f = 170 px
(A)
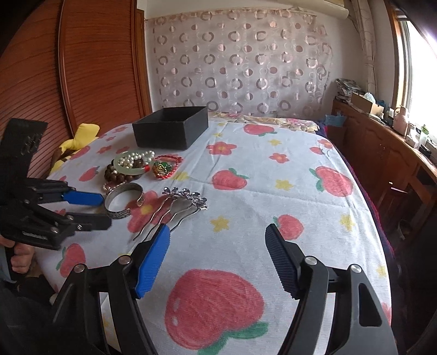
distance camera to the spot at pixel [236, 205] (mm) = 196
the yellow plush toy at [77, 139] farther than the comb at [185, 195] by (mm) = 362
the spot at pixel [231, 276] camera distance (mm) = 129
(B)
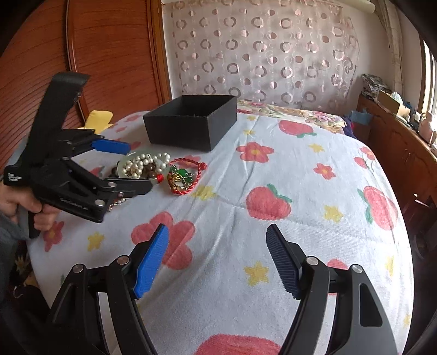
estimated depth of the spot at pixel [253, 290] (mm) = 109
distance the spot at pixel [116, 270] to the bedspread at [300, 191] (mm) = 191
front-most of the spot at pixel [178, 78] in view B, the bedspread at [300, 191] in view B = bedspread at [300, 191] in view B
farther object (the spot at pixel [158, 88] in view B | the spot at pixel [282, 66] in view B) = spot at pixel [282, 66] in view B
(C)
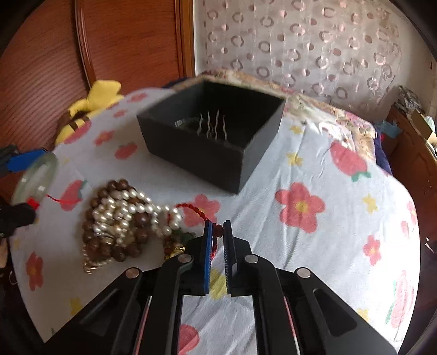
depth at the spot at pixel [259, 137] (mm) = 136
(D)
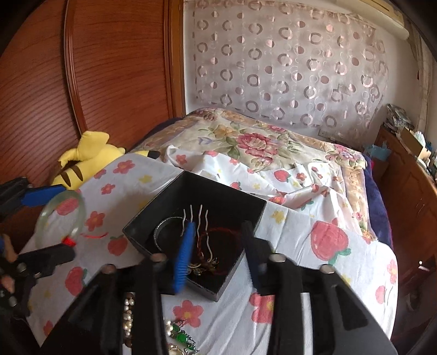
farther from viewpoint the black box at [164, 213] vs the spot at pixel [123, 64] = spot at pixel [123, 64]
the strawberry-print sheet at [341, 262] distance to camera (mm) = 184
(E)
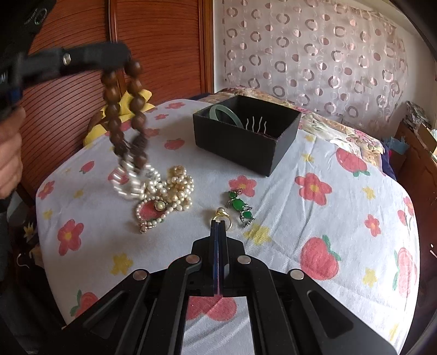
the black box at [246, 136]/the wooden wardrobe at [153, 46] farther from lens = wooden wardrobe
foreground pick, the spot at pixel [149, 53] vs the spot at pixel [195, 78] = spot at pixel [149, 53]
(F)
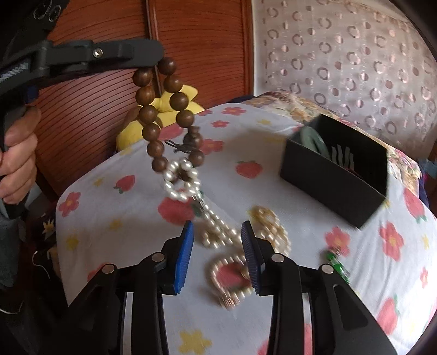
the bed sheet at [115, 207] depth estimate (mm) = 187
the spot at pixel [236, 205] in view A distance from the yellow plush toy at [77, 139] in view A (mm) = 806
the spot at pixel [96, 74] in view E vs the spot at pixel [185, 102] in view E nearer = spot at pixel [185, 102] in view E
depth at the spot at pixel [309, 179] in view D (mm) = 730
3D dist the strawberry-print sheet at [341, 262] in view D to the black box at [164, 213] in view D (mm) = 280
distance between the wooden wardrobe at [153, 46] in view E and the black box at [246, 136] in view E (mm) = 968
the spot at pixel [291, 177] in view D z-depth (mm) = 732
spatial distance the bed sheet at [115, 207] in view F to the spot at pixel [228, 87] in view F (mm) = 1098
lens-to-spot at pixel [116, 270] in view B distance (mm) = 61
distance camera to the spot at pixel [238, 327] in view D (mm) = 136
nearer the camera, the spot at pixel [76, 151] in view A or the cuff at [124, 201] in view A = cuff at [124, 201] in view A
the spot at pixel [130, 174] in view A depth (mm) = 232
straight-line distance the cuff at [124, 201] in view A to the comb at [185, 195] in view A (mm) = 92
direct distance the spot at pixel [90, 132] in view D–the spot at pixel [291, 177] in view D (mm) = 870
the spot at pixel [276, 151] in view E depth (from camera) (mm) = 186
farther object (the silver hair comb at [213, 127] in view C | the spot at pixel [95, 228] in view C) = silver hair comb at [213, 127] in view C
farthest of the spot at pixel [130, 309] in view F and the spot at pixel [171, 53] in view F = spot at pixel [171, 53] in view F
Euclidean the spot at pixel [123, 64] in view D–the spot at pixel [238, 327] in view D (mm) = 1102
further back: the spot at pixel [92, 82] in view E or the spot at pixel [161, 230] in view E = spot at pixel [92, 82] in view E
